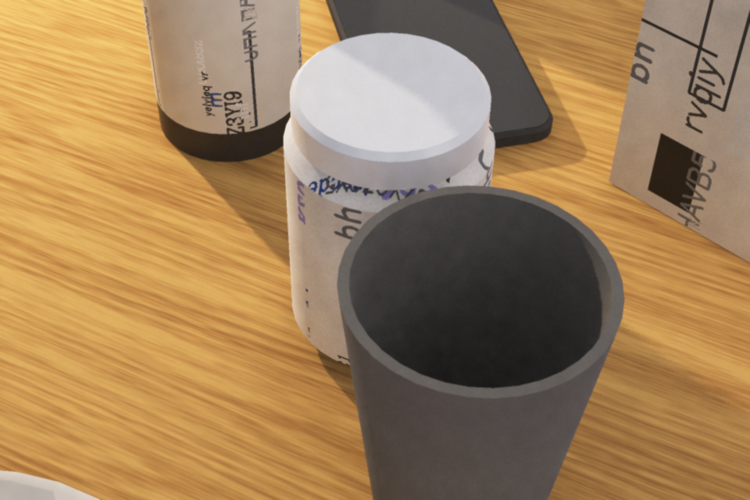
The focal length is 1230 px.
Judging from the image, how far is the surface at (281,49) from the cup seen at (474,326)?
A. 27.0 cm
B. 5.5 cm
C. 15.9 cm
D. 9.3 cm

C.

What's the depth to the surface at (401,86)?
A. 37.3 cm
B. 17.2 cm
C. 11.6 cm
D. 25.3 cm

A.

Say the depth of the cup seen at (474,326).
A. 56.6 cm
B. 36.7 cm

B.

